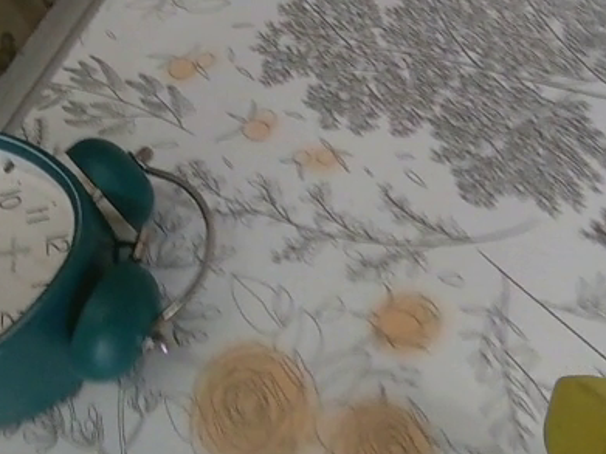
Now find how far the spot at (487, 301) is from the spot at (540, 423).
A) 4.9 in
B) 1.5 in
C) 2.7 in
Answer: B)
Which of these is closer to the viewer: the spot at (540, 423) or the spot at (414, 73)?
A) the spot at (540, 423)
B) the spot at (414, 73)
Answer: A)
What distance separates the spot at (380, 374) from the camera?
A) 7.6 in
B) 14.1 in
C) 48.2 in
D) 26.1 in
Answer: A)
